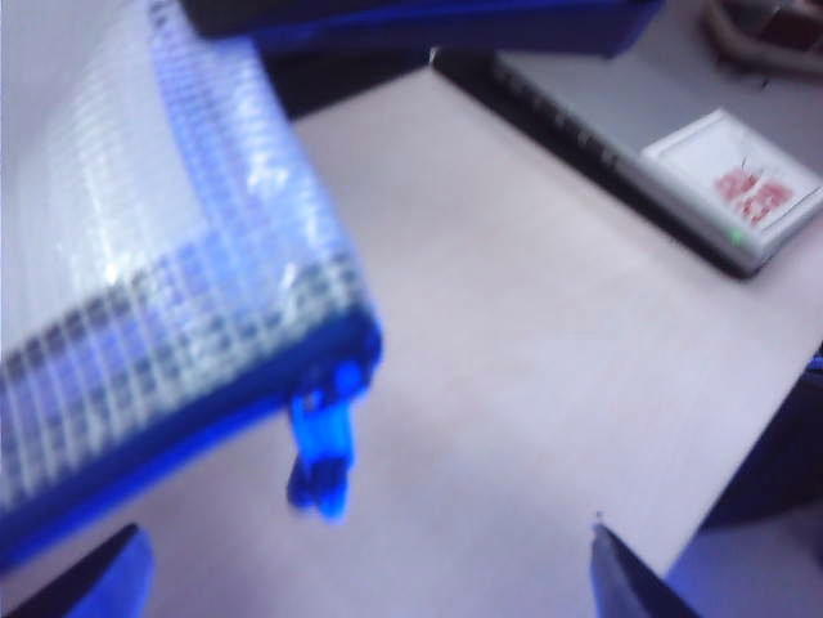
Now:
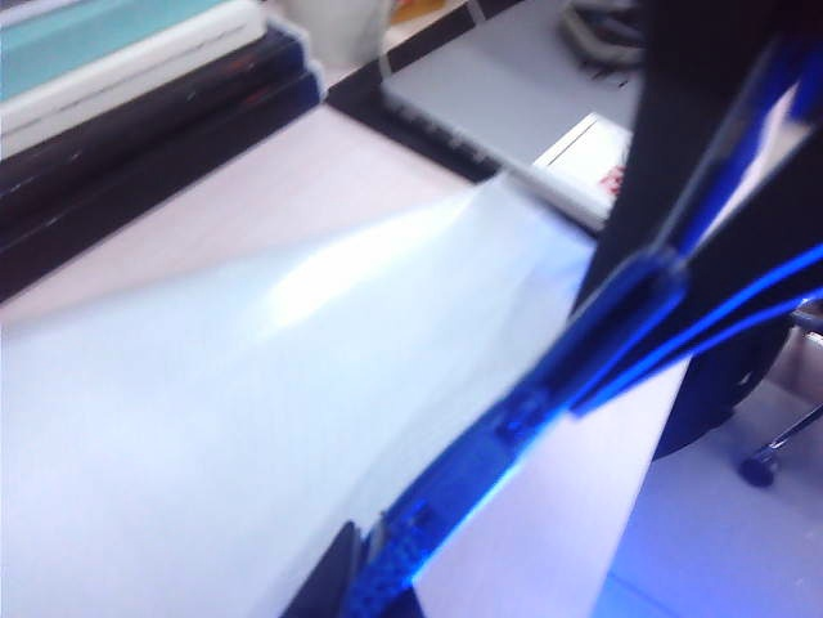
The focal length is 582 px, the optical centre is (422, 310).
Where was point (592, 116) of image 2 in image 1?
[719, 112]
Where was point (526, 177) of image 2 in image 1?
[631, 164]
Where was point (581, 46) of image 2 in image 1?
[724, 41]
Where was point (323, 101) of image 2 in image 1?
[431, 61]
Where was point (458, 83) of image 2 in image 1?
[576, 60]
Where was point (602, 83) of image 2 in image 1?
[739, 81]
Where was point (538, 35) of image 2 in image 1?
[675, 26]
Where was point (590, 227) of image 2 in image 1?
[697, 230]
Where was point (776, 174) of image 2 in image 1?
moved
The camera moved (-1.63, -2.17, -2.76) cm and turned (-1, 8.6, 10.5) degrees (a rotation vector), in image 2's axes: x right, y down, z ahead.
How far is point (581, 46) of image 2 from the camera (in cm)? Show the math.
Same point in image 1: (724, 41)
Lens distortion: small
Corrected for the turn = (724, 41) rotated by (1, -8.6, -10.5) degrees = (572, 4)
Parallax in y = 4 − 46 = -42 px
Pixels from centre = 4 − 310 = -306 px
Depth = (focal length × move down − pixels from centre × move ahead) / parallax = (582 × (-2.17) − (-306) × (-2.76)) / (-42) = (-1262.94 − 844.56) / (-42) = -2107.5 / (-42) = 50.2 cm
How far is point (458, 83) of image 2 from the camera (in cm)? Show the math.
Same point in image 1: (576, 60)
Lens distortion: small
Corrected for the turn = (576, 60) rotated by (1, -8.6, -10.5) degrees = (439, 38)
Parallax in y = 38 − 83 = -45 px
Pixels from centre = 38 − 310 = -272 px
Depth = (focal length × move down − pixels from centre × move ahead) / parallax = (582 × (-2.17) − (-272) × (-2.76)) / (-45) = (-1262.94 − 750.72) / (-45) = -2013.66 / (-45) = 44.7 cm
